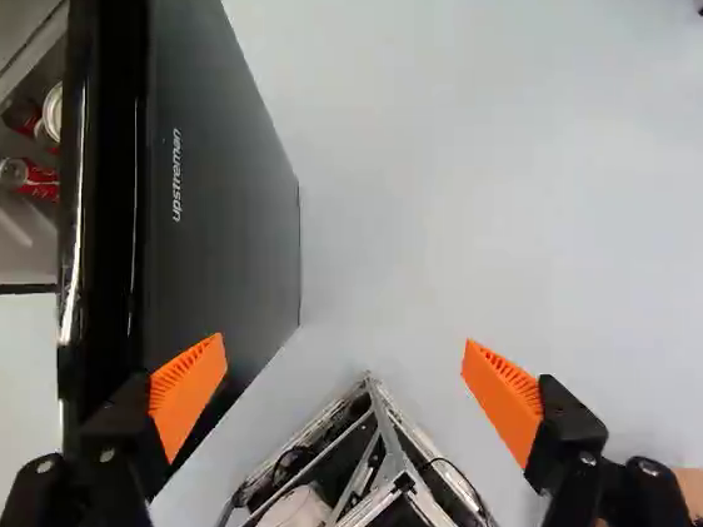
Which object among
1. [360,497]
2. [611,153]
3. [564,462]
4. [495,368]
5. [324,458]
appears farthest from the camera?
[611,153]

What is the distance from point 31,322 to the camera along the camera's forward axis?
2.838 feet

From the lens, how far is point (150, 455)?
107mm

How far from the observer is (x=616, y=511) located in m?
0.097

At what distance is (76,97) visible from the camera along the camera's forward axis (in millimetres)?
178

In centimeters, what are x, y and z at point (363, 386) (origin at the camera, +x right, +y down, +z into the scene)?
(3.5, 36.7, 87.7)

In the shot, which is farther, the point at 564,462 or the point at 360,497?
the point at 360,497

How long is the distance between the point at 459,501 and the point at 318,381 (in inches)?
18.67

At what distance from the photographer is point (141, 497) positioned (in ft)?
0.279

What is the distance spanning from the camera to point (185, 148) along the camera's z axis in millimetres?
249

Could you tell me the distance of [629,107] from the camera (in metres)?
1.059

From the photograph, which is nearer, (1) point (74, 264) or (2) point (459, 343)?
(1) point (74, 264)

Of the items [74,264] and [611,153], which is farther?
[611,153]

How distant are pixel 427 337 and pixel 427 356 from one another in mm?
59

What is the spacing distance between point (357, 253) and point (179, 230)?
0.746 m

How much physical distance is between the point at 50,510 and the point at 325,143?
102.3cm

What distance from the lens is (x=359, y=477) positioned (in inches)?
18.62

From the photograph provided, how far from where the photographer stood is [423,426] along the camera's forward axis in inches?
36.13

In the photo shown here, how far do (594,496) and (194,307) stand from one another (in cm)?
27.2

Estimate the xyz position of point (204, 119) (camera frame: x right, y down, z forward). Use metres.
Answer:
(-0.140, -0.136, 0.288)

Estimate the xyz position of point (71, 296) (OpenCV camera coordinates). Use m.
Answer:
(-0.159, 0.019, 0.165)

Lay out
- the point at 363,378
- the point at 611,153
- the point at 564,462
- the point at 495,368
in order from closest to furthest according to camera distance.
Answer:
the point at 564,462
the point at 495,368
the point at 363,378
the point at 611,153

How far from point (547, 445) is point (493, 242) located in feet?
3.197
